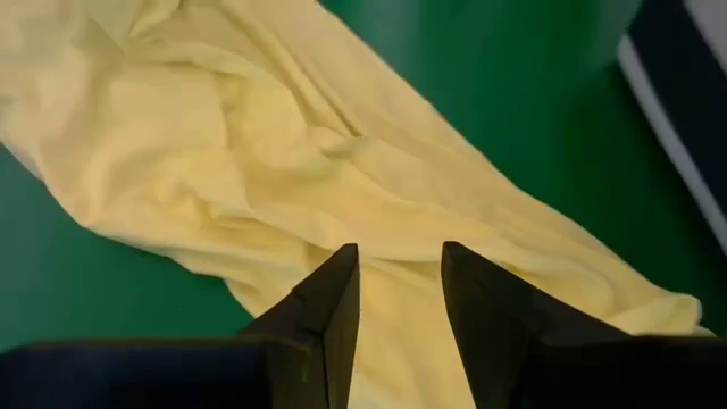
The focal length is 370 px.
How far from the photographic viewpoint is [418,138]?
300 millimetres

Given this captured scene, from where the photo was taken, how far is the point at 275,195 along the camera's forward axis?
258 mm

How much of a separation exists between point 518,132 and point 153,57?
30.8 centimetres

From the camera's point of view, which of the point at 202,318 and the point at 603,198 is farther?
the point at 603,198

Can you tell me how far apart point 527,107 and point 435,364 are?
0.762 feet

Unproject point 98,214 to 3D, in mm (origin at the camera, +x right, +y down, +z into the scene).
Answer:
(-177, 7, 245)

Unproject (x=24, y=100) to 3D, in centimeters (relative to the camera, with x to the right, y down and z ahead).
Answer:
(-25.2, -7.7, 27.3)

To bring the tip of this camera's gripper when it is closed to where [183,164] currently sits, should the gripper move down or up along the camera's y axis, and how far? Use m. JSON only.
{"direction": "up", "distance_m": 0.047}

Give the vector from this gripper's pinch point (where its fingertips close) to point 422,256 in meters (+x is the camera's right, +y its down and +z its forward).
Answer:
(0.030, 0.017, 0.142)

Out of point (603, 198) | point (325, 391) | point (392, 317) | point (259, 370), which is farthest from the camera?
point (603, 198)

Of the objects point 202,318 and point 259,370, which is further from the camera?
point 202,318

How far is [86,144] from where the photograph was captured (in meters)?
0.261

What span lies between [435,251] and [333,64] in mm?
184

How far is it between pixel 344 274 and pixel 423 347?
173 millimetres

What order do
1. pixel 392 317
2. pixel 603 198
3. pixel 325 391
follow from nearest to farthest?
pixel 325 391
pixel 392 317
pixel 603 198

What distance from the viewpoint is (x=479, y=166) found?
29.7 cm

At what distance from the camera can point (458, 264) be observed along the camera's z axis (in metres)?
0.089

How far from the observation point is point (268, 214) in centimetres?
24.8

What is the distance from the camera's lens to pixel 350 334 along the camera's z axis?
85mm

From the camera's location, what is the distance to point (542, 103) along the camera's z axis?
12.95 inches

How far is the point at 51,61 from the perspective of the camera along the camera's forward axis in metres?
0.281

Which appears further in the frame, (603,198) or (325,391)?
(603,198)

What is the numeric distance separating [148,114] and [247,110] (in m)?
0.072

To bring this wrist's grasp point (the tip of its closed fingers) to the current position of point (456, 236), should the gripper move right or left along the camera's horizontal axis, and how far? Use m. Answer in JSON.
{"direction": "right", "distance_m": 0.056}

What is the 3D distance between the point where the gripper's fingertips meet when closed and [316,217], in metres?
0.150

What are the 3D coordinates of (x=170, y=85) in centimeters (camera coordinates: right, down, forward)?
(-15.0, -9.2, 28.7)

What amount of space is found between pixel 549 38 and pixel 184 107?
0.342 metres
